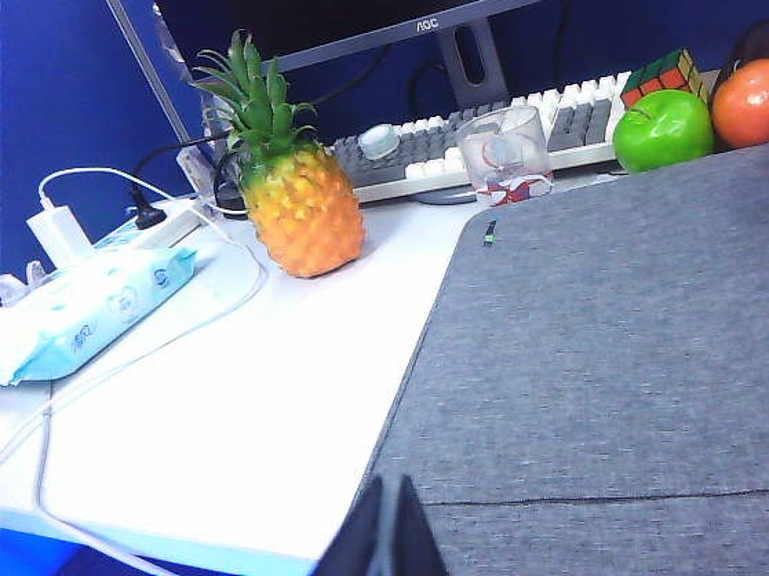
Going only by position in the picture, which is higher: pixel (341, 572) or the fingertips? the fingertips
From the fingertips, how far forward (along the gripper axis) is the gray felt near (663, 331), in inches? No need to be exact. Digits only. 8
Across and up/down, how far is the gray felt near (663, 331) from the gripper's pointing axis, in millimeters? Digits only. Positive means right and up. (+125, -145)
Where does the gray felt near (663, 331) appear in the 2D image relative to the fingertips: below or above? above
